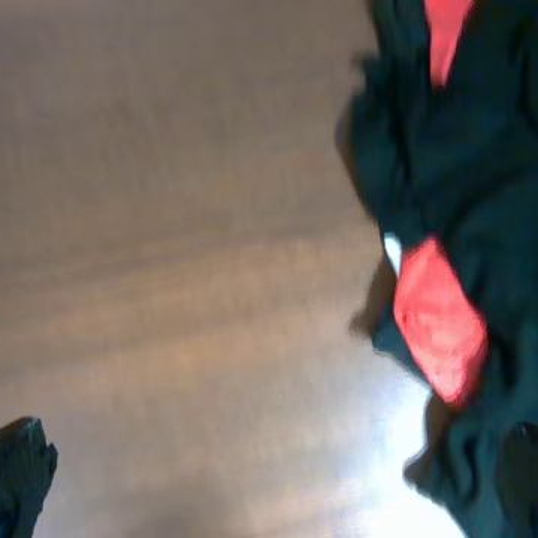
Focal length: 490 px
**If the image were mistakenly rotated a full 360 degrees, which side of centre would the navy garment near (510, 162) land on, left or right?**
right

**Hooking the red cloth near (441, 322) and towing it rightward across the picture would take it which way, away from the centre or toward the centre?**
away from the centre

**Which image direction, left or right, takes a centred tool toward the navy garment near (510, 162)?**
right

